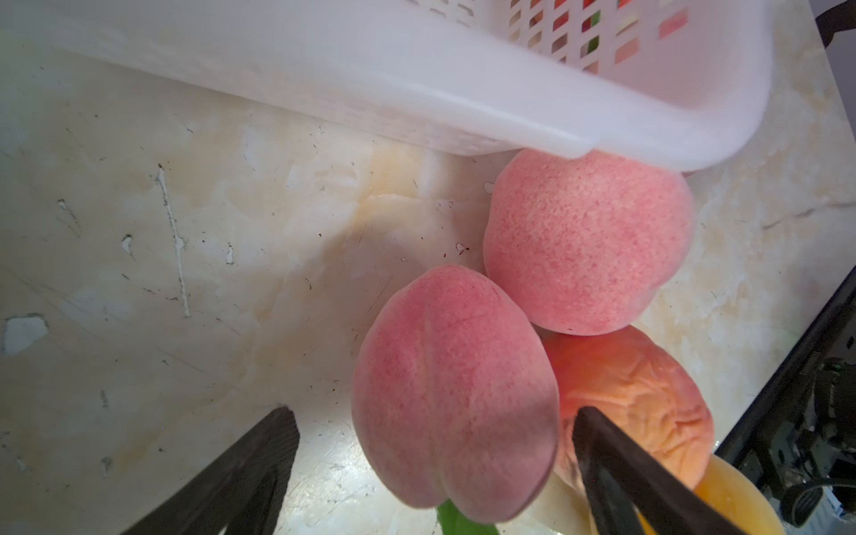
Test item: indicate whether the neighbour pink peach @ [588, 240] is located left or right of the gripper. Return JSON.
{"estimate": "right"}
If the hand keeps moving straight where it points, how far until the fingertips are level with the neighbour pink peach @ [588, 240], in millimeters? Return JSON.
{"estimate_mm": 29}
